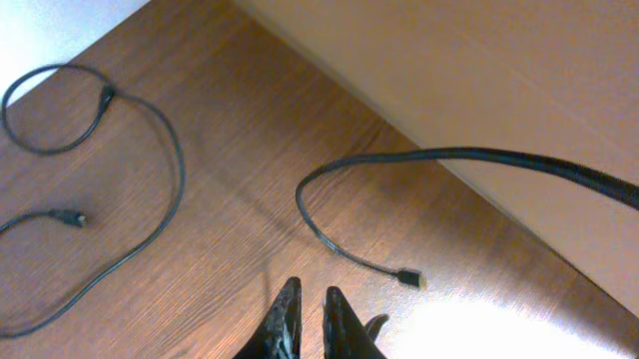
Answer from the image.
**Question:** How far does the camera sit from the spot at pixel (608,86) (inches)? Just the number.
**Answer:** 8.7

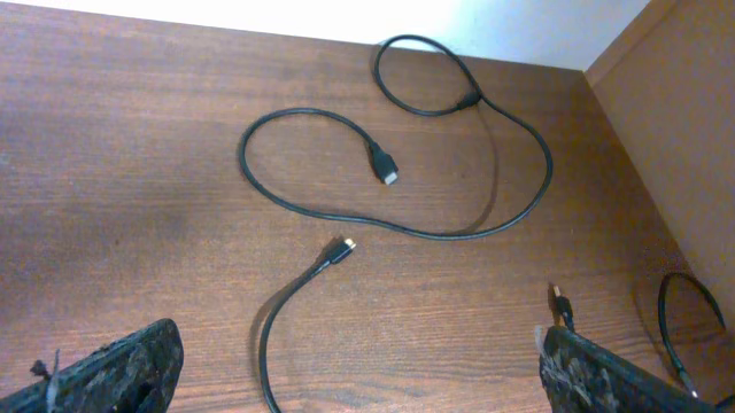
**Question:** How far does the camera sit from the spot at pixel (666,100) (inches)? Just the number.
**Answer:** 19.2

